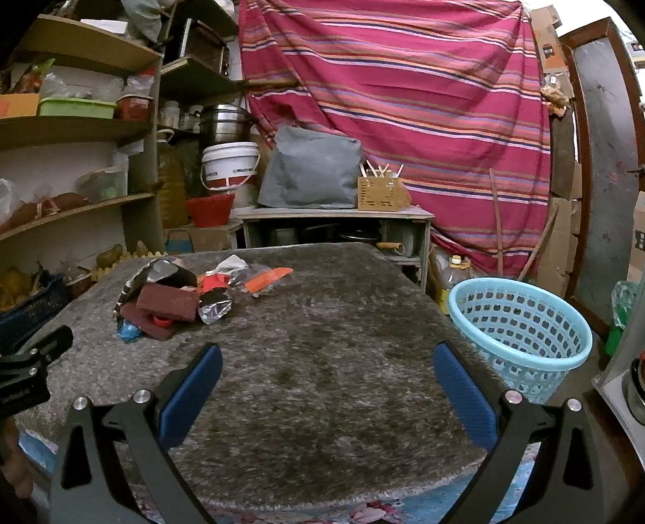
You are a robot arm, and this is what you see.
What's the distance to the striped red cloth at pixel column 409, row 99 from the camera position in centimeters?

110.8 centimetres

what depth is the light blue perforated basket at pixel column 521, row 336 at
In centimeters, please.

37.1 centimetres

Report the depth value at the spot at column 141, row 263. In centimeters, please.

57.5 centimetres

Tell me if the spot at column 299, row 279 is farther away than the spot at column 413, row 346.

yep

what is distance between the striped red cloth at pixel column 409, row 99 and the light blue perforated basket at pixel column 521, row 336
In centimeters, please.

125.4 centimetres

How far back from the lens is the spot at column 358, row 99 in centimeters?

112.8 centimetres

